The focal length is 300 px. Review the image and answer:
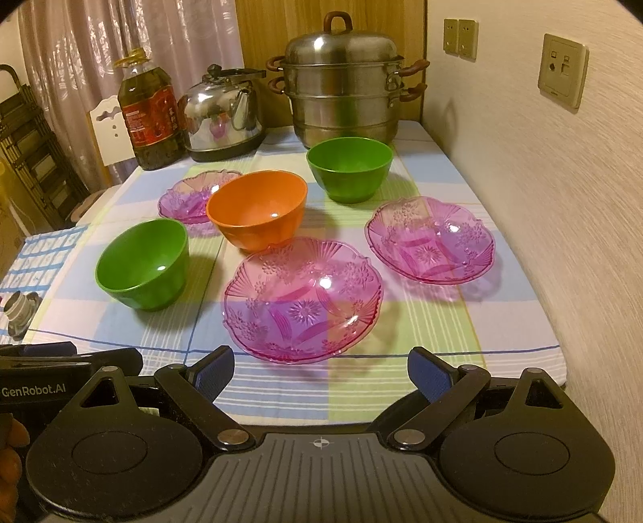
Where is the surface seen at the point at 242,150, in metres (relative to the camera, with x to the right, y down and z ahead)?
(-0.198, -0.328, 0.704)

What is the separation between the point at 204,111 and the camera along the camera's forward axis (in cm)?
61.9

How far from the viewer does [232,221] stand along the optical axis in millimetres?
459

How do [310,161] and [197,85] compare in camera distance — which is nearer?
[310,161]

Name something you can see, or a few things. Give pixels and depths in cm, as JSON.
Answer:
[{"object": "checked cloth", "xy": [442, 322], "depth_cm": 34.2}, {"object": "white chair", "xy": [110, 129], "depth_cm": 125.7}, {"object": "kettle", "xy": [219, 117], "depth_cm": 63.4}, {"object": "tiered steel steamer", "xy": [342, 89], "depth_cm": 52.2}, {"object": "big oil bottle", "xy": [148, 117], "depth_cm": 61.0}]

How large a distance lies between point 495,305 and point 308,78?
1.804 feet

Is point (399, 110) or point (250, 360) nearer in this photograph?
point (250, 360)

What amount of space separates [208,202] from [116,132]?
1.50m

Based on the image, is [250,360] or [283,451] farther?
[250,360]

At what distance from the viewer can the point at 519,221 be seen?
0.40 m

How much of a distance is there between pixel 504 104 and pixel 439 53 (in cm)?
34.1

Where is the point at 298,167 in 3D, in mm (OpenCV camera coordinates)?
(-49, -247, 638)

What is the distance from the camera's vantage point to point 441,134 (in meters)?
0.67

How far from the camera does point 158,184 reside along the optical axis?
65.7cm

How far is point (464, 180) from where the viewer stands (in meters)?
0.58

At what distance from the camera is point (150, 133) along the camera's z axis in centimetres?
64.3

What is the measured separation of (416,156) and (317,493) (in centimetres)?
71.3

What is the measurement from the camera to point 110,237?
1.720 feet
